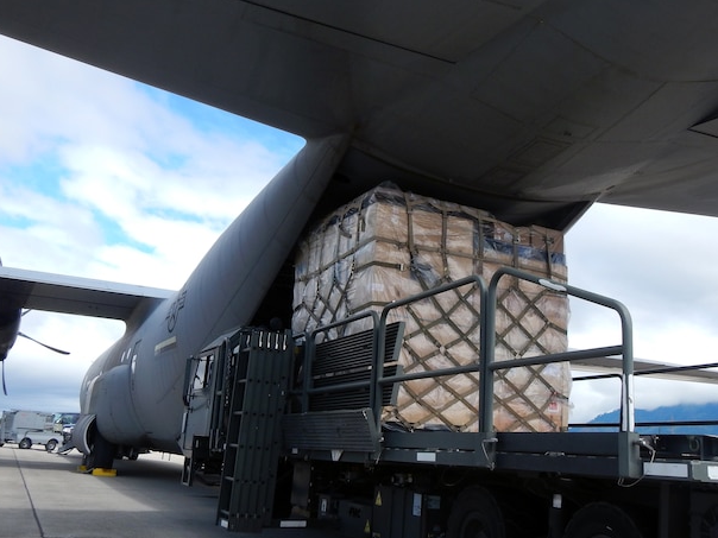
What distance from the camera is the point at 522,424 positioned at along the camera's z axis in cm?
762

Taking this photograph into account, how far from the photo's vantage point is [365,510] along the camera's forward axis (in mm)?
7613

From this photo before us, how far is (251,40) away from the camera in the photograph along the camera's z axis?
643cm

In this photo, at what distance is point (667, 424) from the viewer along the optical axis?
24.7 feet

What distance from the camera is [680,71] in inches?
229

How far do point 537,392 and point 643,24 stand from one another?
382 cm

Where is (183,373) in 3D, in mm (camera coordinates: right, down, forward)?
(-2976, 1775, 13179)

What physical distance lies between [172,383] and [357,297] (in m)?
6.99

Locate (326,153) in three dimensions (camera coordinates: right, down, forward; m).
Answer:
(-0.35, -1.24, 8.20)

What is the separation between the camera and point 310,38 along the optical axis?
637cm

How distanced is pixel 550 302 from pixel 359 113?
9.18ft

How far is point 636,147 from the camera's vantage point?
23.2ft

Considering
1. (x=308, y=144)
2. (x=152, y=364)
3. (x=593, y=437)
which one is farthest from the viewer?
(x=152, y=364)

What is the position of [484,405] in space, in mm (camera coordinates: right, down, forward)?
(867, 943, 5303)

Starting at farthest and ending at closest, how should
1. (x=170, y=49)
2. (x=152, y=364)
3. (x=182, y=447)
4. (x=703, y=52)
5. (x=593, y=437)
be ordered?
(x=152, y=364)
(x=182, y=447)
(x=170, y=49)
(x=703, y=52)
(x=593, y=437)

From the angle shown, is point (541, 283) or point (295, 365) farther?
point (295, 365)

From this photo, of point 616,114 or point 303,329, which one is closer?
point 616,114

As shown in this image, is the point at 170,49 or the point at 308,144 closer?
the point at 170,49

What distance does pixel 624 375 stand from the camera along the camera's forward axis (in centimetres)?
421

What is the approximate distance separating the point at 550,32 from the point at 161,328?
10.7 m

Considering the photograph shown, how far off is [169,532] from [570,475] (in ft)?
18.2

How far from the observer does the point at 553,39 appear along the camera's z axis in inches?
228

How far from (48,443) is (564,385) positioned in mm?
32804
